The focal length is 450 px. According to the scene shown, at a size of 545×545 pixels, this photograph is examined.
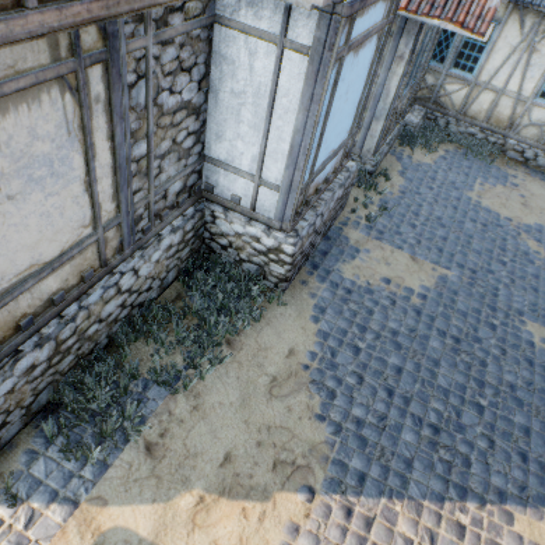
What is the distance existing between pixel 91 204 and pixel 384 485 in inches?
189

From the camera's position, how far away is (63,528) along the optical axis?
13.9 feet

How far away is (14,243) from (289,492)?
3.96m

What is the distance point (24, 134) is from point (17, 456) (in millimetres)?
3396

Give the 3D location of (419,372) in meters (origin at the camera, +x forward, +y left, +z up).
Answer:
(6.84, -2.29, -1.60)

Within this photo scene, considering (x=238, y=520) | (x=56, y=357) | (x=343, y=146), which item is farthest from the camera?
(x=343, y=146)

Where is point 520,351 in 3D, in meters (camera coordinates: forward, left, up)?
(7.64, -4.25, -1.41)

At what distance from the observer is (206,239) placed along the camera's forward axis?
7.74m

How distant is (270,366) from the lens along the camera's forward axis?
20.9ft

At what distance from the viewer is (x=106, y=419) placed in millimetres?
5272

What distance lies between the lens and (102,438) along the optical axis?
5081 mm

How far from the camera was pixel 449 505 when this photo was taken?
5240 mm

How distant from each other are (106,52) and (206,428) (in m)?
4.16

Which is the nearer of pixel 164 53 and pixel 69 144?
pixel 69 144

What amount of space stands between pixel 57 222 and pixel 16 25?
7.12 feet

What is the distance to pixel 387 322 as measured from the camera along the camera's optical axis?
7580mm

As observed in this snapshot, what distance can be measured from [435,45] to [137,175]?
34.2ft

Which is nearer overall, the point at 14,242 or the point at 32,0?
the point at 32,0

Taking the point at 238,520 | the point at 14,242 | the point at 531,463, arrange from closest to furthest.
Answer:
the point at 14,242, the point at 238,520, the point at 531,463

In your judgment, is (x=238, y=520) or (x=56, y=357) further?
(x=56, y=357)

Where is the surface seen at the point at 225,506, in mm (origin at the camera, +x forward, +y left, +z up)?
(4725, 537, -2673)

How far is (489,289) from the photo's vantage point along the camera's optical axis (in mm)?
8818

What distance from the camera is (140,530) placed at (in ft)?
14.3
